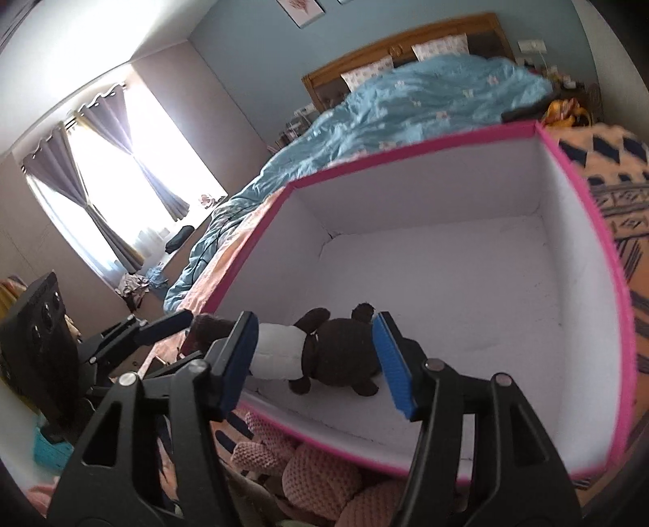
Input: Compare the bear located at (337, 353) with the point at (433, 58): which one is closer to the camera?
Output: the bear located at (337, 353)
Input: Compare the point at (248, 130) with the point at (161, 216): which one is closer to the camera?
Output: the point at (161, 216)
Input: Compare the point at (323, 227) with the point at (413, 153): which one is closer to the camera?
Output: the point at (413, 153)
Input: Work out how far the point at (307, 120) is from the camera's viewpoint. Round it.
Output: 2.2 m
